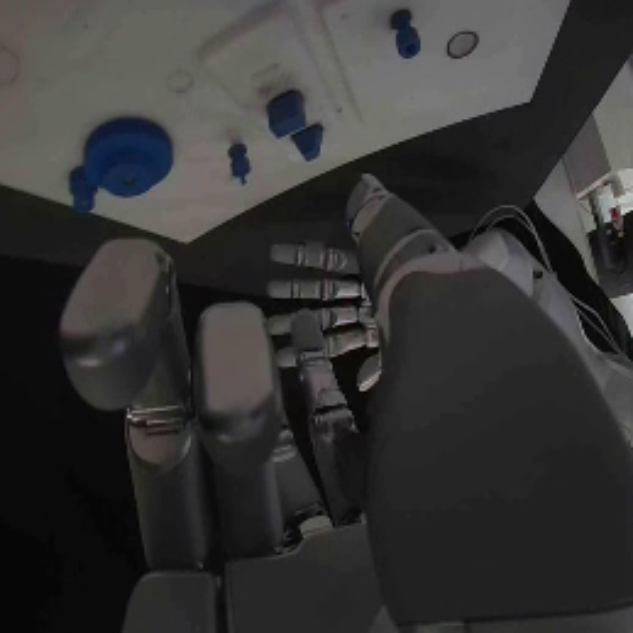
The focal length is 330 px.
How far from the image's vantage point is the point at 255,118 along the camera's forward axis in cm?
21.5

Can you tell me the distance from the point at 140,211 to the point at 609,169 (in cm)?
174.7

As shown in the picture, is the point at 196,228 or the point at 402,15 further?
the point at 196,228

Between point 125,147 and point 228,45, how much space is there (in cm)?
8.4

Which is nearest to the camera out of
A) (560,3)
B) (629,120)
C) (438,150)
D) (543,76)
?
(560,3)

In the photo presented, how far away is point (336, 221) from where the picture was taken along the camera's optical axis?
0.457 m

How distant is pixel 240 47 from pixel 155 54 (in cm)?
4.6

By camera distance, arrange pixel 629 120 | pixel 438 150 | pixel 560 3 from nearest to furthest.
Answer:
pixel 560 3 → pixel 438 150 → pixel 629 120

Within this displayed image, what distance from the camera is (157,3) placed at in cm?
12.1

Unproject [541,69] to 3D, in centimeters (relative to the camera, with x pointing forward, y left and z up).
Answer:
(20.2, -17.9, 17.2)

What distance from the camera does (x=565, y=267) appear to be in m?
1.171

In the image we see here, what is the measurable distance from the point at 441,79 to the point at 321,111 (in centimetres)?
9.1

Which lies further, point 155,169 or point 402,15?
point 155,169

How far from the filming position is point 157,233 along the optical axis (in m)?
0.334

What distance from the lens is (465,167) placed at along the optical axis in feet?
1.215

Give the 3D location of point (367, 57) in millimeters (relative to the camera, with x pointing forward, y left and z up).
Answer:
(181, -26, 130)

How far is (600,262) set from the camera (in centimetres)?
136.6

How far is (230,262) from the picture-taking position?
0.494 m

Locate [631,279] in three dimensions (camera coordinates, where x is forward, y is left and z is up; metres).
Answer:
(1.168, -1.606, 0.170)

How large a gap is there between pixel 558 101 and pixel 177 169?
1.186ft

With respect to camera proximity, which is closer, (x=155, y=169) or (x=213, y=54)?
(x=213, y=54)

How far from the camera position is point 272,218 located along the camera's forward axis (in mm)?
393

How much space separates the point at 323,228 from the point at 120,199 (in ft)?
0.917
